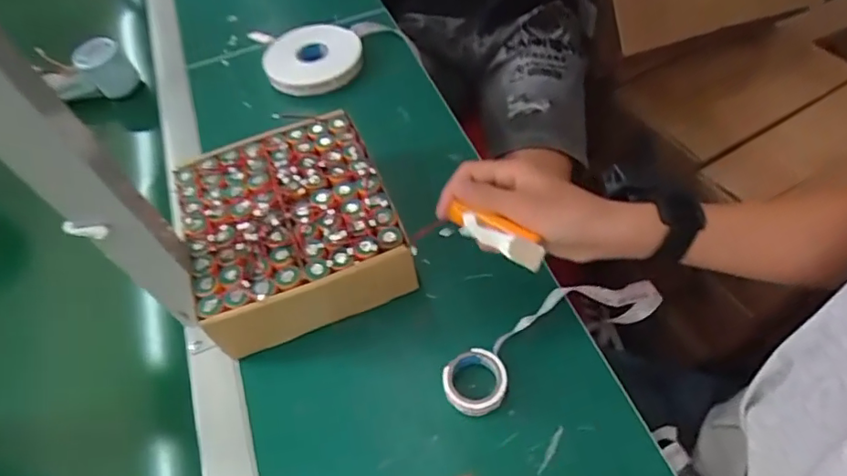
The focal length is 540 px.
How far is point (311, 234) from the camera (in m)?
0.473
